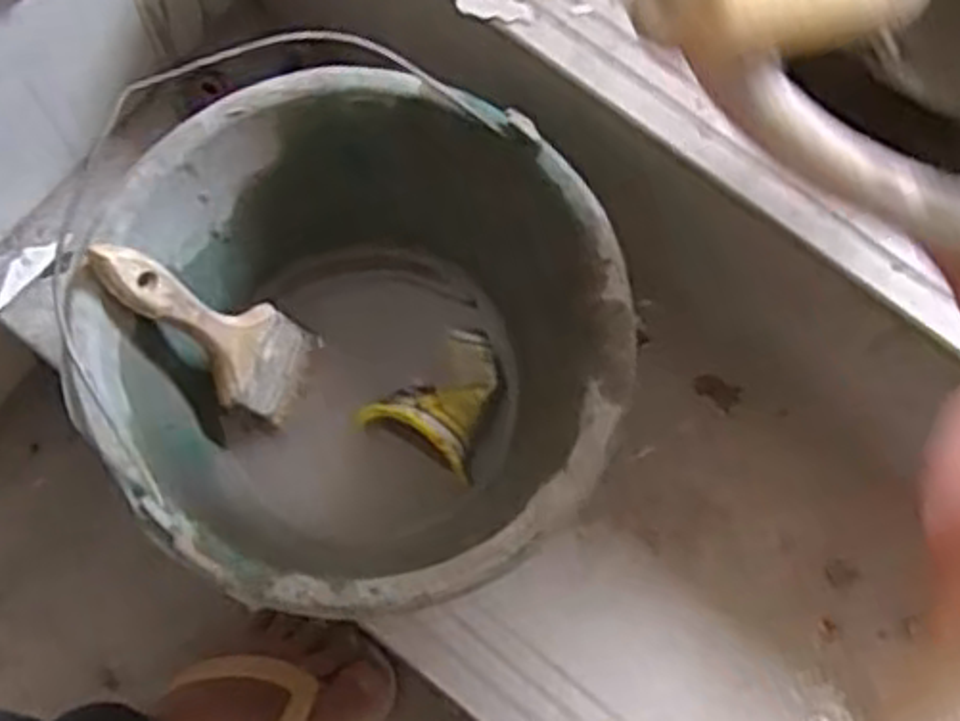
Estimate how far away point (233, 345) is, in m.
0.614
